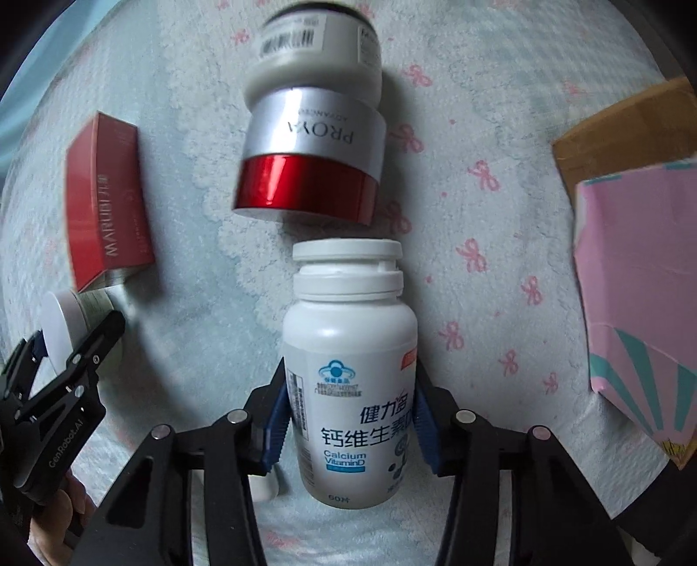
**How wide do my fingers need to spread to hold the white bottle seen at (349, 337)?
A: 0.27 metres
B: 0.08 metres
C: 0.15 metres
D: 0.04 metres**
D

**Find the distance between the white bottle seen at (349, 337) and the camera.
A: 0.25 metres
B: 0.14 metres
C: 0.08 metres
D: 0.46 metres**
C

